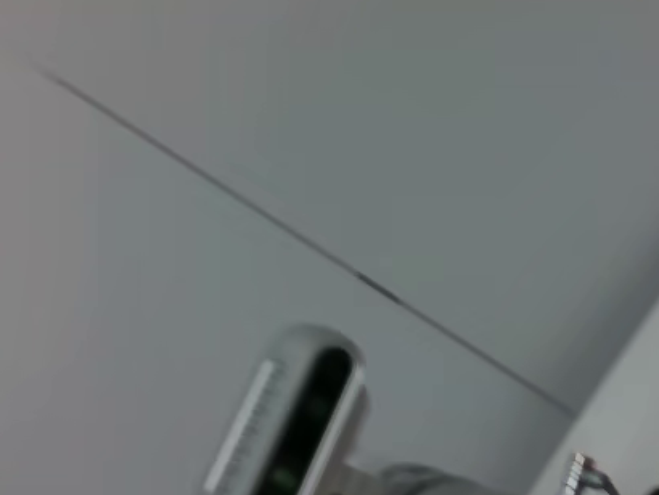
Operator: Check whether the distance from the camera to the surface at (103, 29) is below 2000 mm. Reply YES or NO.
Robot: YES
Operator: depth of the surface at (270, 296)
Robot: about 827 mm
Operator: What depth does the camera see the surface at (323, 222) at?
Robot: about 815 mm
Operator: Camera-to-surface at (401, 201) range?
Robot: about 812 mm
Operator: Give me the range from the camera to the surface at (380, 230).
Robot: about 818 mm
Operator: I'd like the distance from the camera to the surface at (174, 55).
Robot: about 776 mm
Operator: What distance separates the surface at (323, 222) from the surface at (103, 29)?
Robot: about 229 mm
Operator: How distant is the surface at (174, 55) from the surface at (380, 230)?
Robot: about 218 mm
